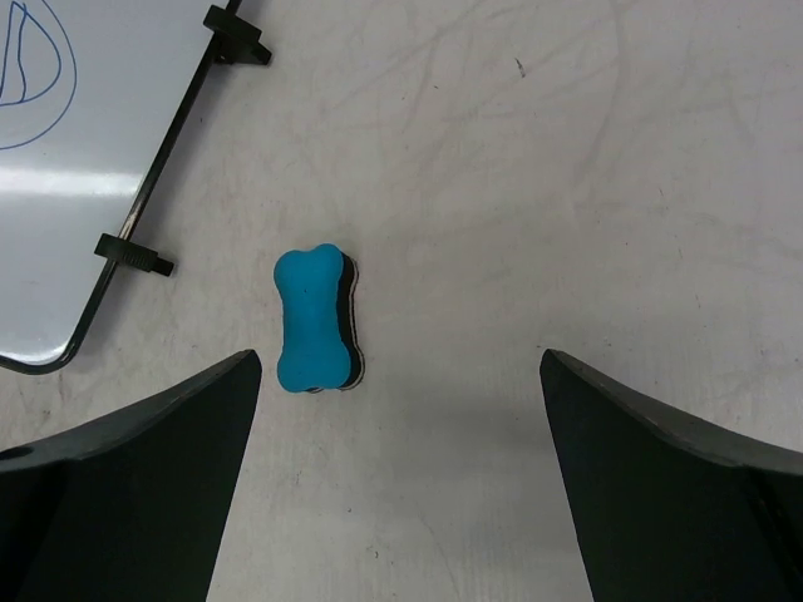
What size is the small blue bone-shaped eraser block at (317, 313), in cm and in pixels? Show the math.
True size ≈ 7.1 cm
Endpoints: (315, 249), (320, 389)
Apparent size = √((320 - 315)² + (389 - 249)²) = 140 px
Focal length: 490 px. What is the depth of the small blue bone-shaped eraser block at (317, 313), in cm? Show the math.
Depth = focal length × true size / apparent size = 490 × 7.1 / 140 = 24.9 cm
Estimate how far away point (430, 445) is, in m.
0.23
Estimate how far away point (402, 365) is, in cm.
24.3
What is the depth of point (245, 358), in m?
0.14
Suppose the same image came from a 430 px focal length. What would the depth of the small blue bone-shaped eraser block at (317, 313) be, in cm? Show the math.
Depth = focal length × true size / apparent size = 430 × 7.1 / 140 = 21.8 cm
